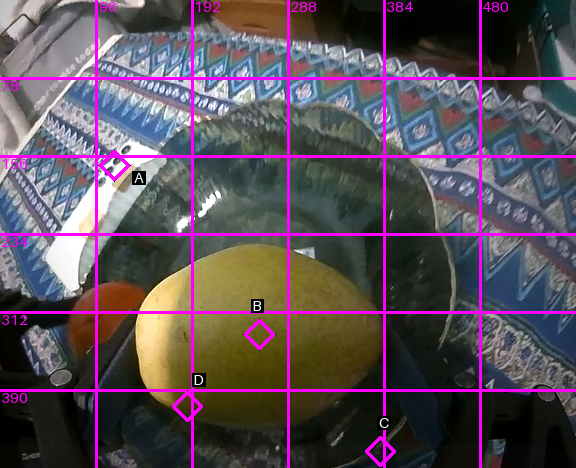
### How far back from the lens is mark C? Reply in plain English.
Measured from the camera, mark C is 0.135 meters away.

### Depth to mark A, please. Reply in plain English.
The range from the camera to mark A is 0.293 meters.

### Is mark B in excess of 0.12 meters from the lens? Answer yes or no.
No.

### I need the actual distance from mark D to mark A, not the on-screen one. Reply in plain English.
Mark D and mark A sit about 0.291 meters from each other.

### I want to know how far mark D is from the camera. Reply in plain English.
Mark D has a depth from the camera of 0.078 meters.

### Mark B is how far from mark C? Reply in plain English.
From mark C to mark B it is 0.122 meters.

